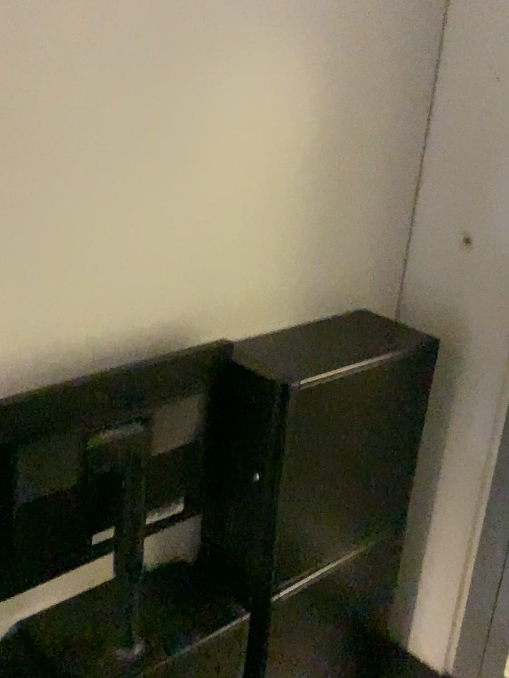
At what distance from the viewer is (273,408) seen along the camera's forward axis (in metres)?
1.62

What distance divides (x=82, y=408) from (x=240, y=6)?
2.36ft

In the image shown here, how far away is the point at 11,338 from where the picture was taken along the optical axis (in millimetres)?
1389

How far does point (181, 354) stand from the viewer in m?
1.65

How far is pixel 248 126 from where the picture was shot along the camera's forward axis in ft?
5.18

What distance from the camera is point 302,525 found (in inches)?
68.8

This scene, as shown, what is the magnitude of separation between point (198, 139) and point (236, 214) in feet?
0.58

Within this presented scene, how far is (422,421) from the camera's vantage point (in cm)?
210

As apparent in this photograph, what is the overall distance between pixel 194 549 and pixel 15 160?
0.85m

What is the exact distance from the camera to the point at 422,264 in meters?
2.02

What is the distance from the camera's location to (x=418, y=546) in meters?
2.20

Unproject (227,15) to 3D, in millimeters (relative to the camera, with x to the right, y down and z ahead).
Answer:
(-45, -539, 1463)

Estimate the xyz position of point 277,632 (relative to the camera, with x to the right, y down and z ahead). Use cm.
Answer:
(5, 61, 183)

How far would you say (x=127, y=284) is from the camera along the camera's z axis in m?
1.52

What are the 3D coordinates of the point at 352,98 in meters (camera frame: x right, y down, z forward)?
(0.19, -0.48, 1.74)
